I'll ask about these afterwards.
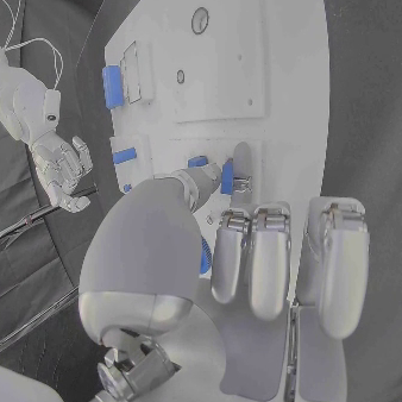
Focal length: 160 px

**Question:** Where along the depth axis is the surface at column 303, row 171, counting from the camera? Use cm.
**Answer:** 11.3 cm

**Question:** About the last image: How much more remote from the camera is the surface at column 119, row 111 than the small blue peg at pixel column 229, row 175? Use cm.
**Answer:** 15.5 cm

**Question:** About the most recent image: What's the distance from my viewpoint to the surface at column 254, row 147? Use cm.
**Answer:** 12.9 cm

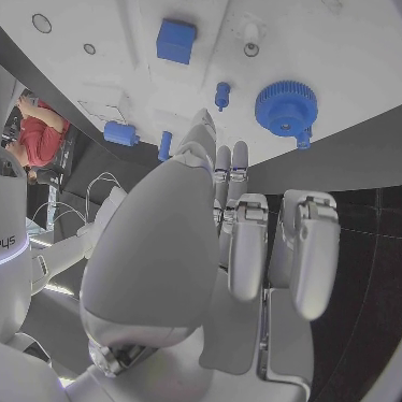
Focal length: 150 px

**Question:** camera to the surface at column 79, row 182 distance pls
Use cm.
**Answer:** 89.6 cm

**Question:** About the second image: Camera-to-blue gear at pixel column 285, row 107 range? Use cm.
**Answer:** 10.6 cm

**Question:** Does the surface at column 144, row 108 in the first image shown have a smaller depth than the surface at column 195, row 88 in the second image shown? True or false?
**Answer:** false

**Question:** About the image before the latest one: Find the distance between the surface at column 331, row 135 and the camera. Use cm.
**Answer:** 9.5 cm

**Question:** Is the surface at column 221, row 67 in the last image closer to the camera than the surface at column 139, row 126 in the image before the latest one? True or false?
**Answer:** true

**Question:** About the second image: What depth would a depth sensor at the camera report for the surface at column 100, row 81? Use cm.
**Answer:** 12.5 cm

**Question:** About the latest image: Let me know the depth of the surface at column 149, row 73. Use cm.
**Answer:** 10.6 cm

